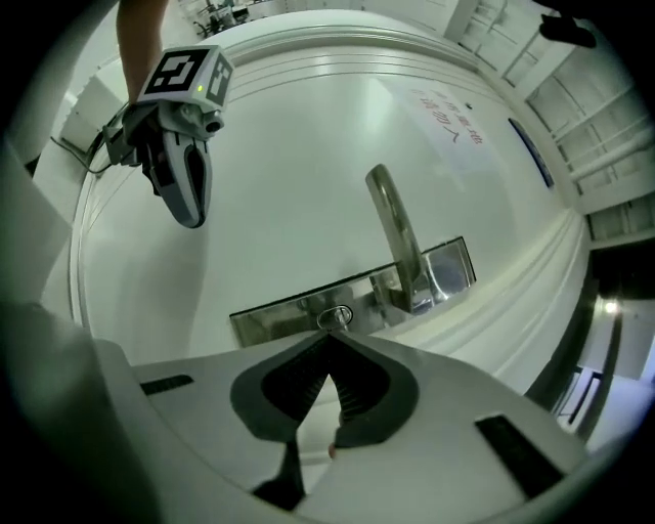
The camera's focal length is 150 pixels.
Question: Distance of the spot at pixel (407, 280) from the lens?
Answer: Approximately 4.7 inches.

Question: Depth estimate for the spot at pixel (381, 170), please.
Answer: Approximately 4.8 inches.

Question: Find the real distance, not the image one, between the spot at pixel (453, 332) and the spot at pixel (269, 168).
Answer: Approximately 12.7 inches.

